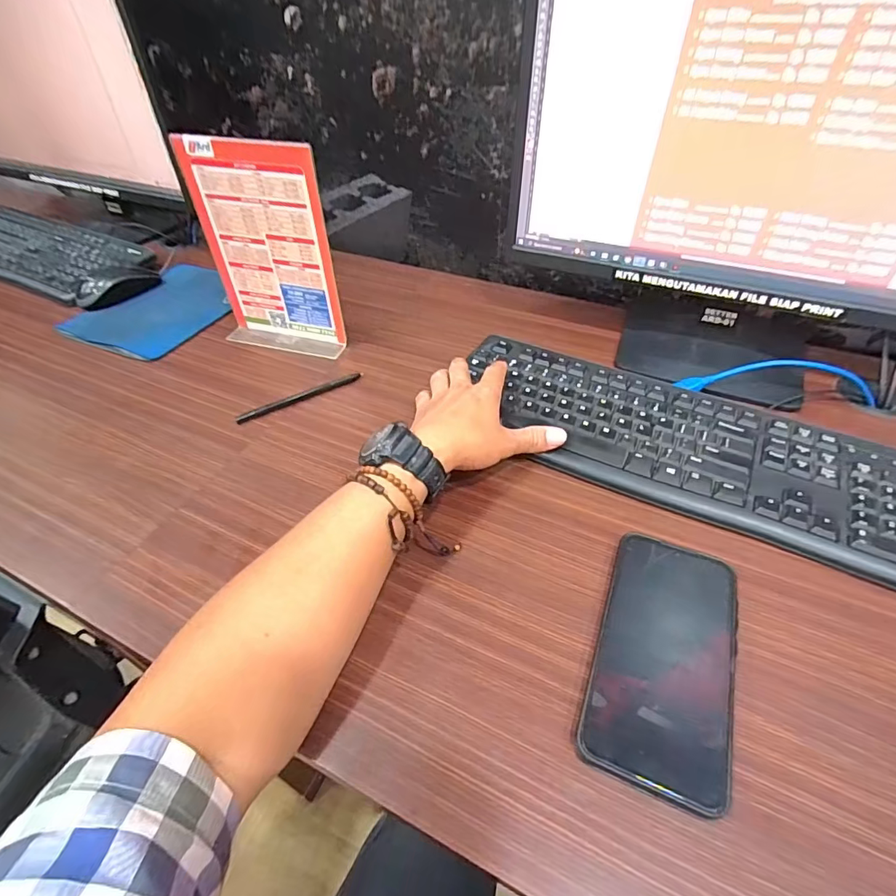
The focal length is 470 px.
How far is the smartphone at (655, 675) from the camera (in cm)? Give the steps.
Edge pixels: (700, 554), (648, 791)
True size across the line of sight ≈ 15.6 cm
Size in pixels = √((700 - 648)² + (791 - 554)²) = 243 px
Depth = focal length · true size / size in pixels = 470 · 15.6 / 243 = 30.2 cm
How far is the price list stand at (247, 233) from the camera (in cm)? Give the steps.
Edge pixels: (235, 137), (276, 349)
True size across the line of sight ≈ 23.4 cm
Size in pixels = √((276 - 235)² + (349 - 137)²) = 216 px
Depth = focal length · true size / size in pixels = 470 · 23.4 / 216 = 50.9 cm
